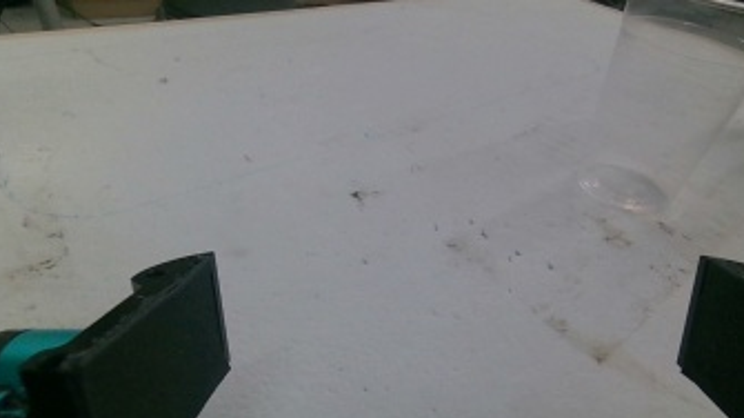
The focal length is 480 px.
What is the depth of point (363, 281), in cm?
17.6
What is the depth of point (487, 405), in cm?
14.4
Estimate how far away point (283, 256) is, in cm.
18.0
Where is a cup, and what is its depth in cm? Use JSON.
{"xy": [698, 47], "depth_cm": 18.8}
